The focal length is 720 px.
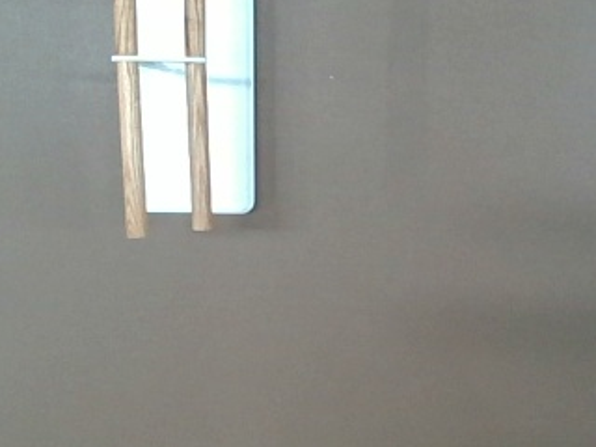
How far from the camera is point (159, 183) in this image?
2.017ft

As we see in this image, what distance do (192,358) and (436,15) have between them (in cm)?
36.0

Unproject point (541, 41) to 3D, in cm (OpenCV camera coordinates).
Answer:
(19.8, -14.8, 58.0)

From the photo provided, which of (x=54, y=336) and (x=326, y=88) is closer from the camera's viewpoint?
(x=326, y=88)

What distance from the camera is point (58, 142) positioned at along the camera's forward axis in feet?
2.060

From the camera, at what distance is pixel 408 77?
59.4cm

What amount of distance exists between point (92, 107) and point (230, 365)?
9.96 inches

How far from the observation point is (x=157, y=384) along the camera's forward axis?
0.651 metres

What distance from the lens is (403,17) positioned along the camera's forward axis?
587 mm

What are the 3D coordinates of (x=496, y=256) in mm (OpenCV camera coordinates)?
(169, 28, 608)

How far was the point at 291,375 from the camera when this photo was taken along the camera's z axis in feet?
2.095

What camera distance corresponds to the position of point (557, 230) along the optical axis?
0.600m

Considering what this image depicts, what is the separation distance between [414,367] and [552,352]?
0.120 meters

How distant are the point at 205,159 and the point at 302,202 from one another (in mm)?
118

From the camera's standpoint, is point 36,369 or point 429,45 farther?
point 36,369

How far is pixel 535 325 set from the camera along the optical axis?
2.011 feet
